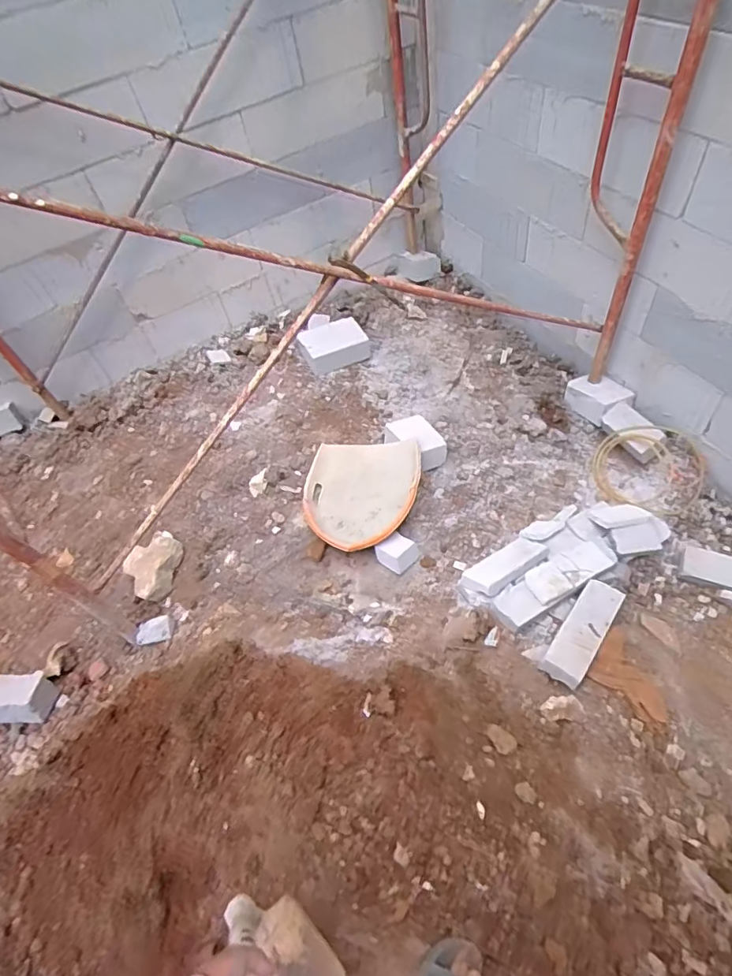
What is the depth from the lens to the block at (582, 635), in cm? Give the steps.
Edges: (608, 585), (556, 680)
Real span parallel to the image plane ≈ 29.8 cm
Span in the image = sqrt((608 - 556)^2 + (680 - 585)^2) = 108 px
Focal length ≈ 520 px
Distance = focal length * real span / span in the image = 520 * 29.8 / 108 = 143.5 cm
